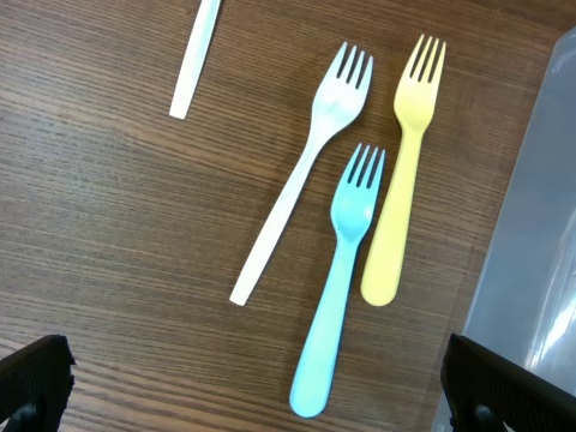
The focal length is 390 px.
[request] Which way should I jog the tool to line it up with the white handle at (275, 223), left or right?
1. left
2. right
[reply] 2.
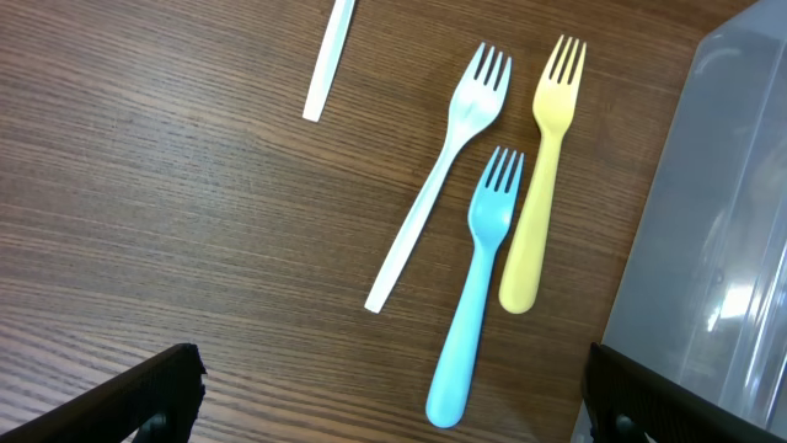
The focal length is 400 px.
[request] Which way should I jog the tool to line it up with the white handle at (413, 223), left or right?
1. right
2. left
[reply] 1.
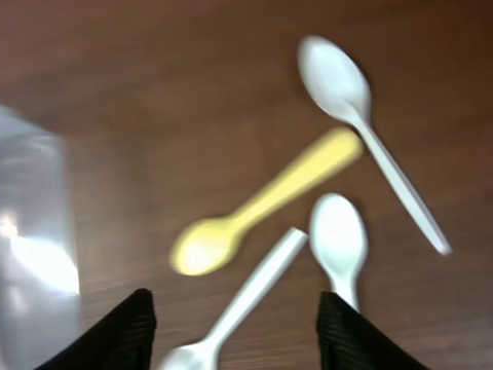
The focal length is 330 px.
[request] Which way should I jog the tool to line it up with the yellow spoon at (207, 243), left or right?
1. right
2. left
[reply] 2.
